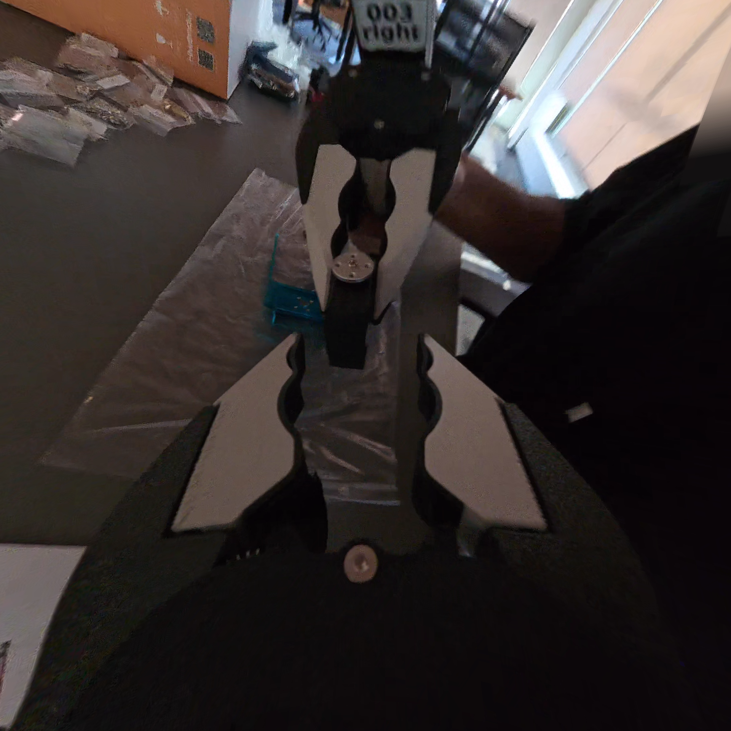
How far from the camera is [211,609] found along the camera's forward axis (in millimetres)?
46

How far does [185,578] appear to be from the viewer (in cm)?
5.3

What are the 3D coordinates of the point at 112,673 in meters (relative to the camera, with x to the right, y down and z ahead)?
(-0.033, 0.040, 0.040)

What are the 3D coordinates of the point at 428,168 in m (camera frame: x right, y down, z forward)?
(0.034, -0.108, 0.168)

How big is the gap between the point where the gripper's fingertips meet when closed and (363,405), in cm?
8.0

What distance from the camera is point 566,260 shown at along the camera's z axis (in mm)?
290

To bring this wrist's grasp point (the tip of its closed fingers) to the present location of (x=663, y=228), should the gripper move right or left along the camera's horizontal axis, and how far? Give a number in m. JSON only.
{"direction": "right", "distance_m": 0.202}

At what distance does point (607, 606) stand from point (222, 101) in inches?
20.87

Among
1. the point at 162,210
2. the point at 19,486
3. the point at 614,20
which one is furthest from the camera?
the point at 614,20

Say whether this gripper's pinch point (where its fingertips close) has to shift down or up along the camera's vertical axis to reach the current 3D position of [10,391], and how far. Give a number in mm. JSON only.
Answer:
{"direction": "down", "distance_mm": 27}

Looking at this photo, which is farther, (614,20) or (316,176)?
(614,20)

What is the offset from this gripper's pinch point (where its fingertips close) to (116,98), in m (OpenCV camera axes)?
(-0.241, -0.245, 0.145)

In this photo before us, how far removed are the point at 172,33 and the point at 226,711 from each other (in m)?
0.528

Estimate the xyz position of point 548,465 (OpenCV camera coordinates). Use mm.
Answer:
(44, 24, 74)

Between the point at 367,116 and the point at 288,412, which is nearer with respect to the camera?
the point at 288,412

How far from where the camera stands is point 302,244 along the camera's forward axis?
0.288m

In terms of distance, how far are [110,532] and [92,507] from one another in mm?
109

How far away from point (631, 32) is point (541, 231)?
15.127 feet

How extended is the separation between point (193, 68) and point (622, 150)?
324.7 centimetres

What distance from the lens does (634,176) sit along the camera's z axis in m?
0.278

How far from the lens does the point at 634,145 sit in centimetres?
225.7

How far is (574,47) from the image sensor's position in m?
3.991

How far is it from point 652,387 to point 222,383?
0.253 m

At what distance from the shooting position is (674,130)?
1986mm

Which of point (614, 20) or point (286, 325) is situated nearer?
point (286, 325)

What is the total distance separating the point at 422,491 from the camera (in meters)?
0.074

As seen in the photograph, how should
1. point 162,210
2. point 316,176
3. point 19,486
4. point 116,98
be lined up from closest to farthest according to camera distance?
1. point 19,486
2. point 316,176
3. point 162,210
4. point 116,98
